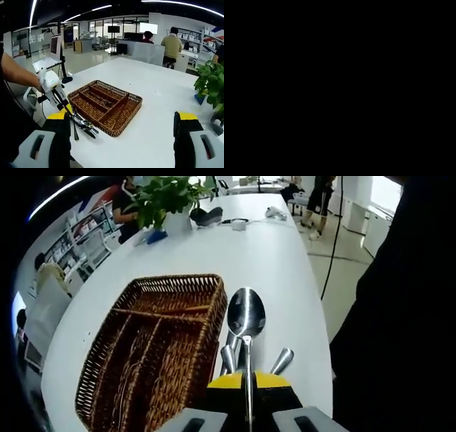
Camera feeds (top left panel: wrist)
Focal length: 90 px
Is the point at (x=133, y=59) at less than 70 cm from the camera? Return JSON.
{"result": false}
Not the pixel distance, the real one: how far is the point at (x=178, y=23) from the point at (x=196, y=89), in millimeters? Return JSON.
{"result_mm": 5105}
